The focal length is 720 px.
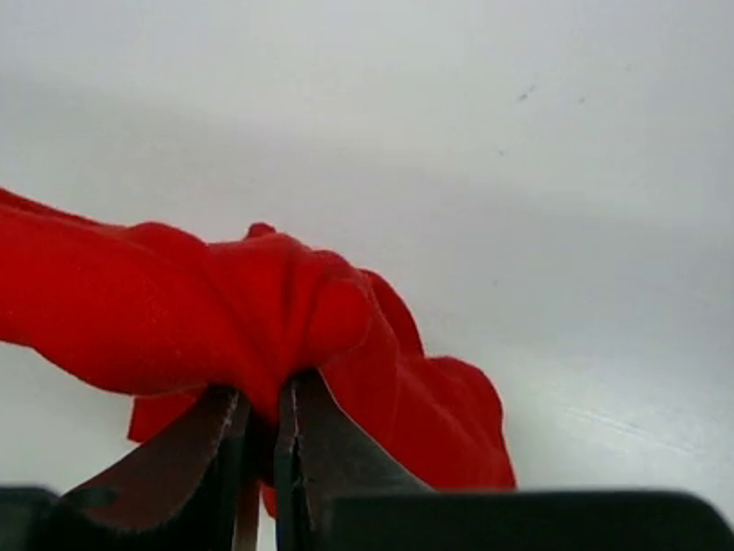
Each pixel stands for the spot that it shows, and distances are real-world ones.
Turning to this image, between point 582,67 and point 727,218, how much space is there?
16.0 cm

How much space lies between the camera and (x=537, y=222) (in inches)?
22.16

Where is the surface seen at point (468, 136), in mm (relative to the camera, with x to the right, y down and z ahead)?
(81, -112, 587)

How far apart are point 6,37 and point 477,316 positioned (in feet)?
1.75

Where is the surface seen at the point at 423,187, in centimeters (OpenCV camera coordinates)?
(4.4, -7.1, 58.2)

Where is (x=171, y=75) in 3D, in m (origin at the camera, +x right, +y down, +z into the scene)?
(-0.180, -0.184, 0.642)

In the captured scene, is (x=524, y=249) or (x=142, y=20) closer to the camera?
(x=524, y=249)

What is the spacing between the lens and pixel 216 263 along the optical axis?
0.14 meters

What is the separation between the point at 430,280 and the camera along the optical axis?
0.56m

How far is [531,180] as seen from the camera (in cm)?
57.1

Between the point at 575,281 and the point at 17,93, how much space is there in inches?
21.16

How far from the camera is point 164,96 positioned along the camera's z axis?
63.8 centimetres

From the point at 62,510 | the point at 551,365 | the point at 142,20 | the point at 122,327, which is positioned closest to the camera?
the point at 62,510

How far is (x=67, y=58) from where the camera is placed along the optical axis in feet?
2.18

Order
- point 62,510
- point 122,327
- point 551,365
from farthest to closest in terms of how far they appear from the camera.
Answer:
point 551,365 → point 122,327 → point 62,510

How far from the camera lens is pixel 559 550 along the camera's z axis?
0.03 metres

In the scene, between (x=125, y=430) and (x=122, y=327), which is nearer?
(x=122, y=327)

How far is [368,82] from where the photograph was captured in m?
0.61

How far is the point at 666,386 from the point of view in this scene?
0.52 m

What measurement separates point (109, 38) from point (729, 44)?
1.756ft

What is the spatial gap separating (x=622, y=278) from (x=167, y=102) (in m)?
0.41

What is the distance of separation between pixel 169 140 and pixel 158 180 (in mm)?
38

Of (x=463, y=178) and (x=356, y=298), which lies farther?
(x=463, y=178)
